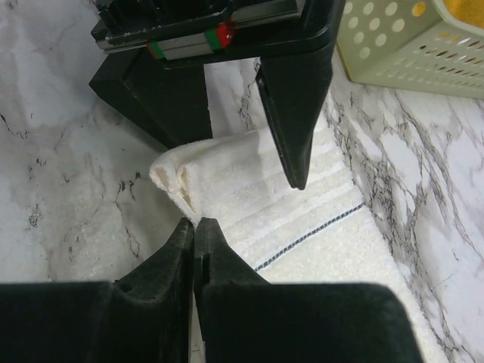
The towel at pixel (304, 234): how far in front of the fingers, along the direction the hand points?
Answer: 0.8 inches
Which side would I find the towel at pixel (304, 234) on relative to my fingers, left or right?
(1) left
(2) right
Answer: 2
